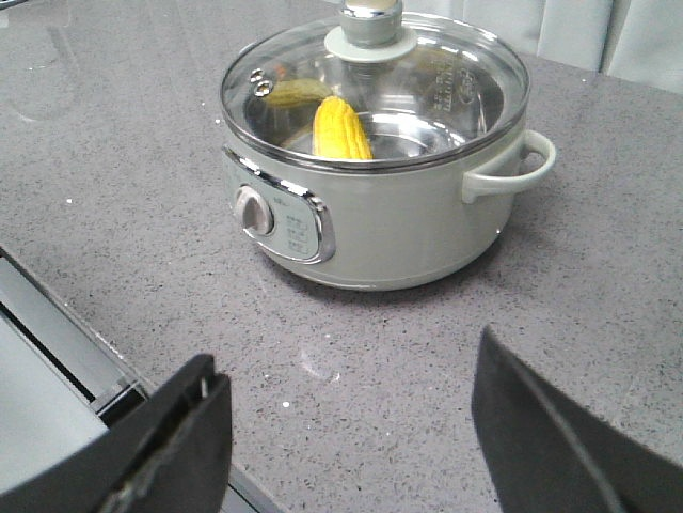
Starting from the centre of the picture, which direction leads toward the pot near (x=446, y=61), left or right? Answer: Right.
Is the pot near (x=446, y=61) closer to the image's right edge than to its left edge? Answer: Yes.
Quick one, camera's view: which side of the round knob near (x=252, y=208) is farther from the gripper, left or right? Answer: Left.
